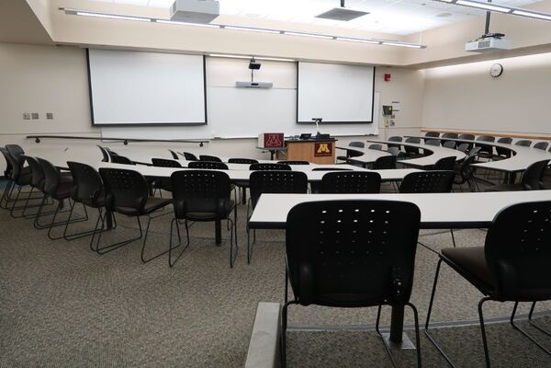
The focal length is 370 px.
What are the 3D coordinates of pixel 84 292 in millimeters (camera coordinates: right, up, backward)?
(-1430, -806, -2783)

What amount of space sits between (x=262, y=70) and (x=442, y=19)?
4.35 m

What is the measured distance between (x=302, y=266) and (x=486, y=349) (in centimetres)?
92

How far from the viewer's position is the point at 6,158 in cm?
526

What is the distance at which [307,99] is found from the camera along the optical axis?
973 centimetres

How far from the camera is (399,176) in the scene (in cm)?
359

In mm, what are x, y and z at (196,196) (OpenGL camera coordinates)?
(-691, -109, -3281)

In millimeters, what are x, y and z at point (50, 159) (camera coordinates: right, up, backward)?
(-2888, 313, -4793)

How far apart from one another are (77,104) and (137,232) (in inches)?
189

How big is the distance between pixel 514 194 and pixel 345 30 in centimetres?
814

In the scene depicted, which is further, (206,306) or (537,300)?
(206,306)

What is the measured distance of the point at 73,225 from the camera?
4480 millimetres

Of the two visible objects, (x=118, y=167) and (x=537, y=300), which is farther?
(x=118, y=167)

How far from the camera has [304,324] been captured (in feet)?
7.73

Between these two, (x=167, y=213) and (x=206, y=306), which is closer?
(x=206, y=306)

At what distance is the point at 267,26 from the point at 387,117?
4566 millimetres

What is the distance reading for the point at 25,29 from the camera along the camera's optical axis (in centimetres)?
606

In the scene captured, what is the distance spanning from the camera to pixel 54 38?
273 inches

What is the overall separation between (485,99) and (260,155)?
6.06 m

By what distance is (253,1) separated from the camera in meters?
7.11

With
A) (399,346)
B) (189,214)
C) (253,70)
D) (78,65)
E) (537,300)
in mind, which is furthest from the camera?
(253,70)

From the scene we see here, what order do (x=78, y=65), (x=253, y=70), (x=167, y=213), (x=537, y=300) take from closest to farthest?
(x=537, y=300)
(x=167, y=213)
(x=78, y=65)
(x=253, y=70)

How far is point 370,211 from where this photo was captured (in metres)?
1.45
